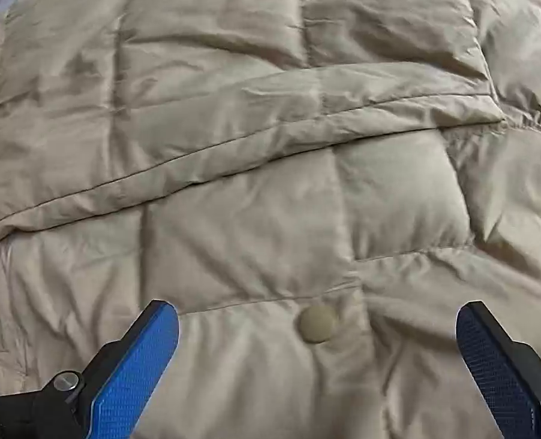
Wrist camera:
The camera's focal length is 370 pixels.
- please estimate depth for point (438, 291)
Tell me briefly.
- Point (438, 291) has a depth from the camera of 5.5 inches.
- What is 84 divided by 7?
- It's 12
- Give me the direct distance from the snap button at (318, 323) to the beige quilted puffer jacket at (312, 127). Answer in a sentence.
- distance from the snap button at (318, 323) to the beige quilted puffer jacket at (312, 127) is roughly 3.2 inches
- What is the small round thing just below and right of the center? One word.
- Button
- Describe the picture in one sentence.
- A beige quilted, padded garment with a round snap fills the view, with black and blue gripper fingers at the lower corners.
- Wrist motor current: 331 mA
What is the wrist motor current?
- 331 mA
